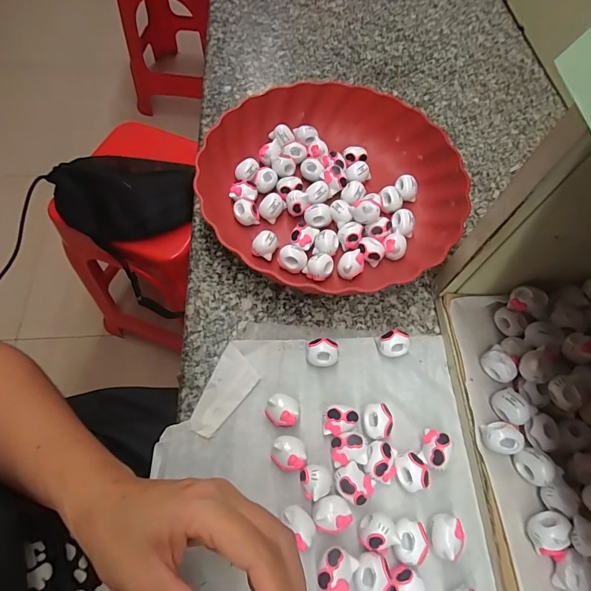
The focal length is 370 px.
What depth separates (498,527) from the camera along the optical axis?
0.248 m

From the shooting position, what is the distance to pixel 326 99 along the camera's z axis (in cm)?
40.7

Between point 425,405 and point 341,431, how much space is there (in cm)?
7.5

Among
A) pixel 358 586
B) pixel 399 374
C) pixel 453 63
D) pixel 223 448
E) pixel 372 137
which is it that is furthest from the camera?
pixel 453 63

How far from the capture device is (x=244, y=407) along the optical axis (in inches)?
11.26

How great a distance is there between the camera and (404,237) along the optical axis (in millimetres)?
353

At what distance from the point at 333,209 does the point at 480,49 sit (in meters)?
0.389

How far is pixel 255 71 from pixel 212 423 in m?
0.437

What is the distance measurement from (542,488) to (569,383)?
0.237 ft

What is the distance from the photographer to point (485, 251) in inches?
10.30

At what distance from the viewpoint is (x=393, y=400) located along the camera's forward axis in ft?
0.966

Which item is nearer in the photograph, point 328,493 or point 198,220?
point 328,493

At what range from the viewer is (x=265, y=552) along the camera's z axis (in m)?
0.163

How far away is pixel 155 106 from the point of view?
161.0 cm

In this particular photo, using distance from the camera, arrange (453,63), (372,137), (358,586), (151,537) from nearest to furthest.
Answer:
1. (151,537)
2. (358,586)
3. (372,137)
4. (453,63)

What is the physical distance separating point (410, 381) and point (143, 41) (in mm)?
2005

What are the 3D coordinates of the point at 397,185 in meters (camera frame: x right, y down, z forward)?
(0.103, -0.112, 0.381)

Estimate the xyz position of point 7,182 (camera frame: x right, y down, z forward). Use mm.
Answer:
(-1155, -454, 1505)

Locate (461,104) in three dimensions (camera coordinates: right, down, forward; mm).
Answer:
(209, -241, 472)

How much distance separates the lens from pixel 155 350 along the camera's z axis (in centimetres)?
113.7

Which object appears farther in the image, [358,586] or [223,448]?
[223,448]

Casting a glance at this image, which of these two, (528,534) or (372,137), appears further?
(372,137)

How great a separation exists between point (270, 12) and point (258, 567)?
0.657 meters
